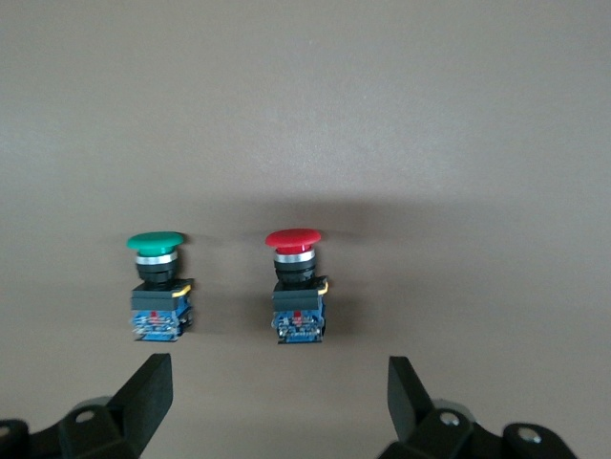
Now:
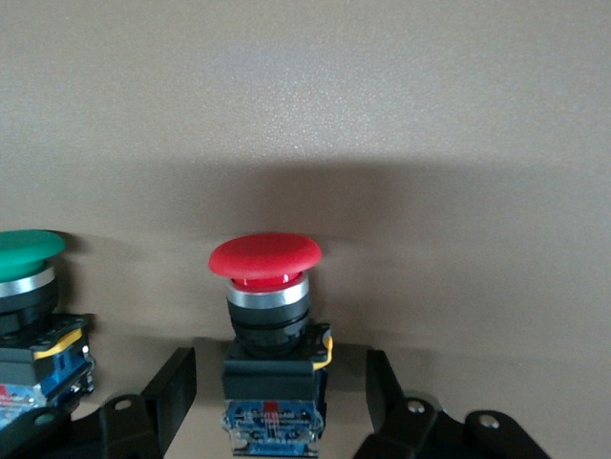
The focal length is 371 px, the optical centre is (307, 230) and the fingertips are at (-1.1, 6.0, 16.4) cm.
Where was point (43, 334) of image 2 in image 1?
[173, 286]
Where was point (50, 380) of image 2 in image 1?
[177, 310]
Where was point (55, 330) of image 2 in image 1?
[178, 284]
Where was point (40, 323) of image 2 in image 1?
[171, 281]
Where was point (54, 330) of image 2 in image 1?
[177, 284]
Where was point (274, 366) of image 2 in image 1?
[298, 293]
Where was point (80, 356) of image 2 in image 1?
[186, 302]
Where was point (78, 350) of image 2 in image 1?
[186, 298]
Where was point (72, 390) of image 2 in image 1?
[182, 321]
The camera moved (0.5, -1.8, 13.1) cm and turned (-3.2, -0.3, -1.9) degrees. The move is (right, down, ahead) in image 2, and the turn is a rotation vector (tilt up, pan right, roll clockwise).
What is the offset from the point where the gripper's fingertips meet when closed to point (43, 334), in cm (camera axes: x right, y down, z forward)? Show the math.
Same point in image 1: (173, 286)
Lens distortion: small
Without the rotation = (173, 286) rotated by (3.2, 0.3, 1.9) degrees = (175, 260)
Disparity in x = 175 - 43 = 132 px
Pixels from centre = 175 - 307 = -132 px
Depth = (focal length * move right - pixels from centre * move ahead) / disparity = (371 * 0.5 - (-132) * 13.1) / 132 = (185.5 - (-1729.2)) / 132 = 1914.7 / 132 = 14.5 cm
Right of the camera: about -10.5 cm
Down from the camera: about 4.1 cm
Offset = (right, down, depth) - fingertips = (-10.5, 4.1, 14.5) - (-1.1, 6.0, 16.4) = (-9.4, -1.9, -1.9) cm
If I closed now, would that point be between the fingertips? no
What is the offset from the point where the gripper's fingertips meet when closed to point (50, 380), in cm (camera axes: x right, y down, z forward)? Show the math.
Same point in image 1: (177, 310)
Lens distortion: small
Without the rotation = (177, 310) rotated by (3.2, 0.3, 1.9) degrees = (178, 284)
Disparity in x = 178 - 50 = 128 px
Pixels from centre = 178 - 307 = -129 px
Depth = (focal length * move right - pixels from centre * move ahead) / disparity = (371 * 0.5 - (-129) * 13.1) / 128 = (185.5 - (-1689.9)) / 128 = 1875.4 / 128 = 14.7 cm
Right of the camera: about -10.4 cm
Down from the camera: about 6.0 cm
Offset = (right, down, depth) - fingertips = (-10.4, 6.0, 14.7) - (-1.1, 6.0, 16.4) = (-9.3, 0.0, -1.7) cm
If I closed now, would that point be between the fingertips? no
